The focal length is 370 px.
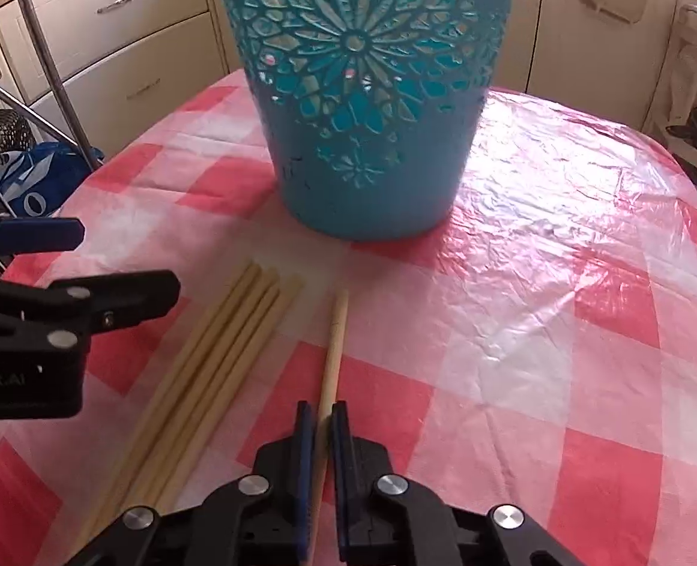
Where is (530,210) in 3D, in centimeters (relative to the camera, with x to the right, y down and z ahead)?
(10.7, -4.5, 19.6)

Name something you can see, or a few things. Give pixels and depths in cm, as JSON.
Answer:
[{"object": "teal cut-out basket", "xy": [364, 101], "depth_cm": 12.0}]

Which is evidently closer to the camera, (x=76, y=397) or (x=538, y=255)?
(x=76, y=397)

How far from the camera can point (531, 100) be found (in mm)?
296

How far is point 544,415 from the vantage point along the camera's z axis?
12.3 centimetres

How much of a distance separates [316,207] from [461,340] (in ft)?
0.293

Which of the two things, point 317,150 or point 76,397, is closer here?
point 76,397

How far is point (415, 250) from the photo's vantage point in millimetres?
177

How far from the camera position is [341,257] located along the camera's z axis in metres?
0.175

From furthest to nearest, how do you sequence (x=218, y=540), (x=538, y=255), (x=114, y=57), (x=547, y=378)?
(x=114, y=57) > (x=538, y=255) > (x=547, y=378) > (x=218, y=540)

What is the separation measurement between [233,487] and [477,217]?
0.175m

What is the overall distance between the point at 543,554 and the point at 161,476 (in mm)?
124

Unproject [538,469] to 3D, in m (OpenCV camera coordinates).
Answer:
(0.071, 0.065, 0.109)

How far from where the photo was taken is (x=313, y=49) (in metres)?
0.106

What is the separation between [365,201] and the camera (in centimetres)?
16.1

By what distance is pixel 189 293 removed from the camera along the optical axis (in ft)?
0.534

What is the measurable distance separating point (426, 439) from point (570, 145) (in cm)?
26.2

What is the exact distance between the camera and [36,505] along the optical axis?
3.59 inches
